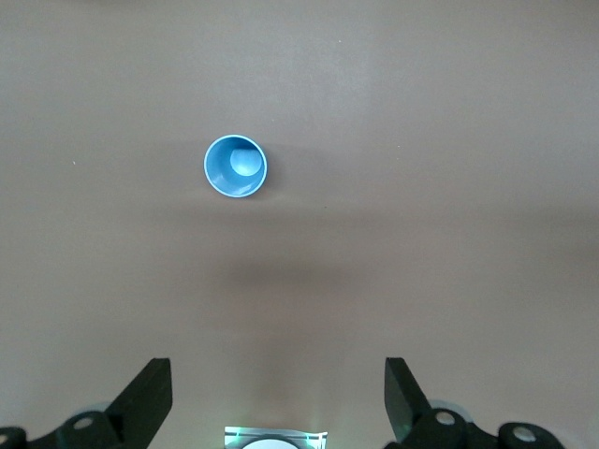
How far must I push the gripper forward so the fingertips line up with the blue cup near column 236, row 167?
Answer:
~40.7cm.
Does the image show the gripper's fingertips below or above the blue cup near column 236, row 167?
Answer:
Below.
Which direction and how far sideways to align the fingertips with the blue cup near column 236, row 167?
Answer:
9.2cm to the left.
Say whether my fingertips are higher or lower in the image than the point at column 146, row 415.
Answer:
Higher.
